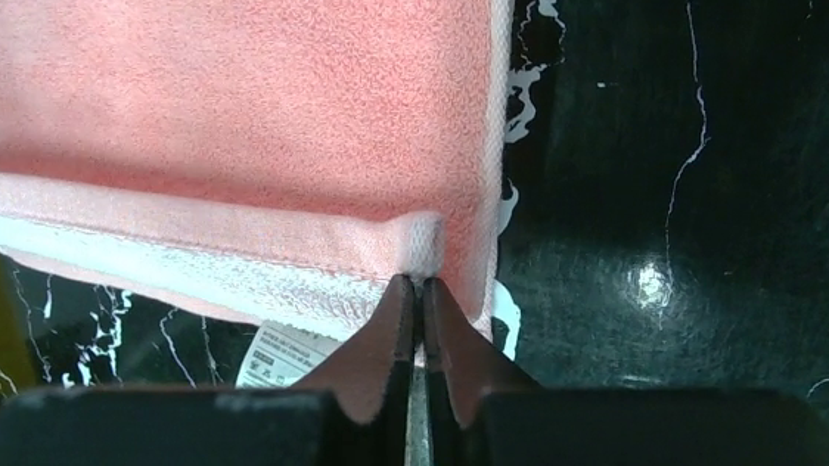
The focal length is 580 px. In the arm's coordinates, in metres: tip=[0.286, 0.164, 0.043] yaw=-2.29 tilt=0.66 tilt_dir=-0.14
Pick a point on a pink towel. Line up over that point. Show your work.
Pink towel: at (224, 61)
Going straight down, the gripper lands at: (447, 261)
Offset right in the image: about -0.072 m
Offset up in the image: about 0.055 m
Image right, in the arm's axes = (cos(yaw), sin(yaw)) = (cos(-2.29), sin(-2.29)) = (-0.659, -0.752)
Image up, in the arm's axes = (-sin(yaw), cos(yaw)) = (0.752, -0.659)
Move = offset right * image right + offset up * image up = -0.072 * (-0.659, -0.752) + 0.055 * (0.752, -0.659) = (0.089, 0.018) m
Target = tip + move = (0.286, 0.164) + (0.089, 0.018) = (0.375, 0.182) m
Length of the move = sqrt(0.089^2 + 0.018^2) = 0.091 m
Lined up before moving (within 0.02 m)? 0.091 >= 0.02, so no
